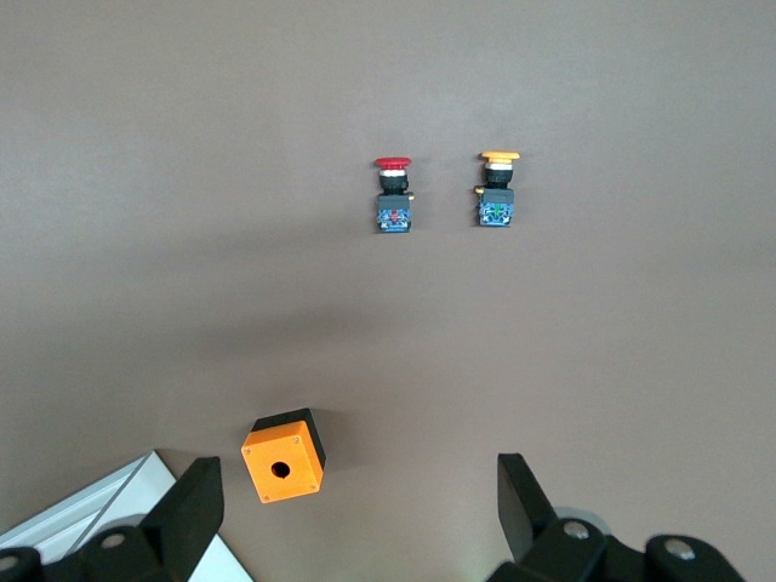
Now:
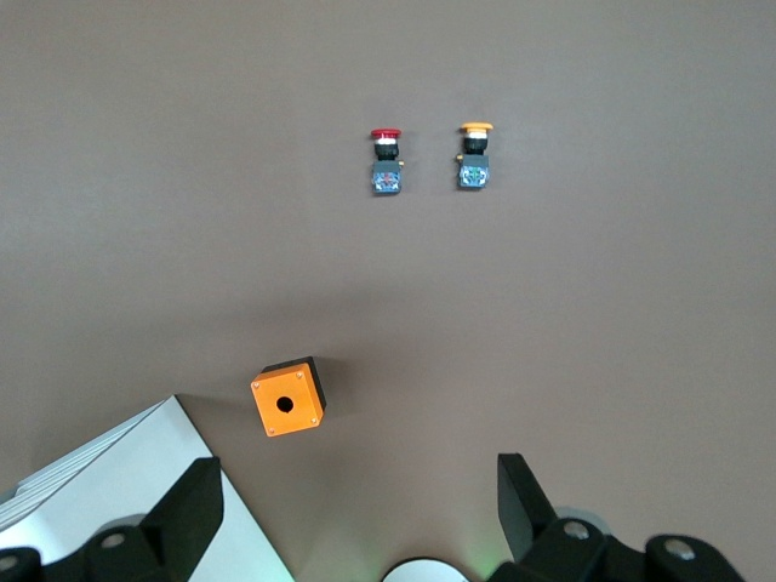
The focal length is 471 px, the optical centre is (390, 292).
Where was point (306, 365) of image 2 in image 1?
[303, 424]
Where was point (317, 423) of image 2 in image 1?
[316, 488]
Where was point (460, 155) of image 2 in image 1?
[479, 188]
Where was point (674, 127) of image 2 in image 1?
[727, 155]
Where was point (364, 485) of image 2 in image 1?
[368, 539]
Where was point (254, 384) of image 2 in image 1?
[244, 449]
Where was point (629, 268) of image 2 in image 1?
[665, 313]
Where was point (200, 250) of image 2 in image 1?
[178, 293]
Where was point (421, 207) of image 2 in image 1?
[433, 246]
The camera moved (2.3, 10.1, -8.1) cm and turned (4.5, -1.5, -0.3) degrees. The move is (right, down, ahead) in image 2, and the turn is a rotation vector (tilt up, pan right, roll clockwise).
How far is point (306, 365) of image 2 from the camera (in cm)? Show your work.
In image 1: (303, 424)
Lens distortion: small
With the camera's turn undone = (303, 424) rotated by (-4.5, 1.5, 0.3) degrees = (313, 464)
Shift in y = 464 - 365 = 99 px
Pixels from centre = 464 - 292 = 172 px
Depth = (focal length * move down - pixels from centre * move ahead) / shift = (471 * 10.1 - 172 * (-8.1)) / 99 = (4757.1 - (-1393.2)) / 99 = 6150.3 / 99 = 62.1 cm
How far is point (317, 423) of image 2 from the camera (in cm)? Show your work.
In image 1: (316, 488)
Lens distortion: small
With the camera's turn undone = (316, 488) rotated by (-4.5, 1.5, 0.3) degrees = (325, 532)
Shift in y = 532 - 423 = 109 px
Pixels from centre = 532 - 292 = 240 px
Depth = (focal length * move down - pixels from centre * move ahead) / shift = (471 * 10.1 - 240 * (-8.1)) / 109 = (4757.1 - (-1944)) / 109 = 6701.1 / 109 = 61.5 cm
